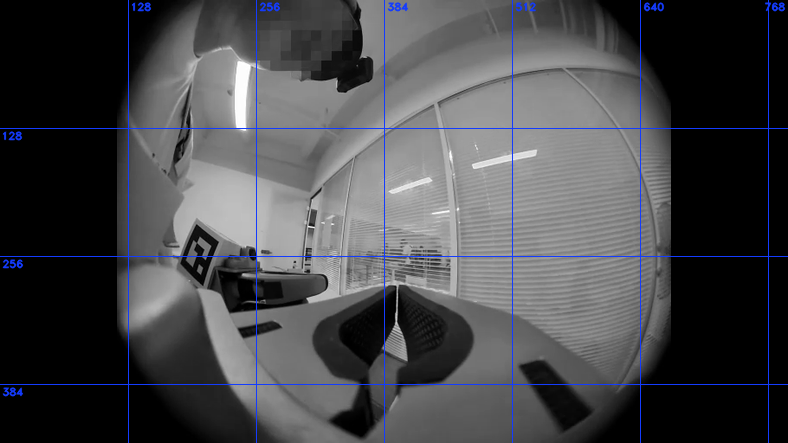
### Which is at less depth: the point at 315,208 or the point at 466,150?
the point at 466,150

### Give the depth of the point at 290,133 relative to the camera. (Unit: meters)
~1.86 m

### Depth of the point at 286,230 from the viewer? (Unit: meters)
~2.18 m

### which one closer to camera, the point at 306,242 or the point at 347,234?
the point at 347,234

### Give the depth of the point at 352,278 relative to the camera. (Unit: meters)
~1.04 m

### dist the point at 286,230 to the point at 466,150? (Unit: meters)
~3.12 m

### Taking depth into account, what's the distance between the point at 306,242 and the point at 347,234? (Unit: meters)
~1.87 m

